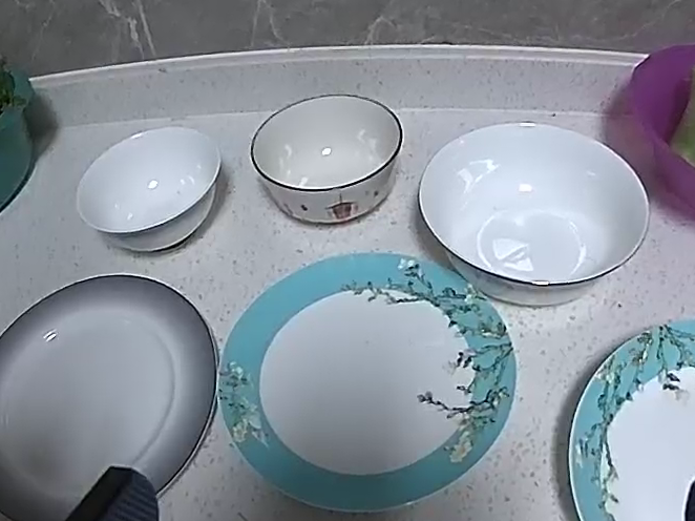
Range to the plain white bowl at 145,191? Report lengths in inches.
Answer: about 19.8in
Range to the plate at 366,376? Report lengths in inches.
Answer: about 16.1in
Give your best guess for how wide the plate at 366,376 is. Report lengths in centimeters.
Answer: about 18.9cm
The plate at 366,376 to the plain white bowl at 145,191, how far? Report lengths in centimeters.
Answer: about 25.8cm
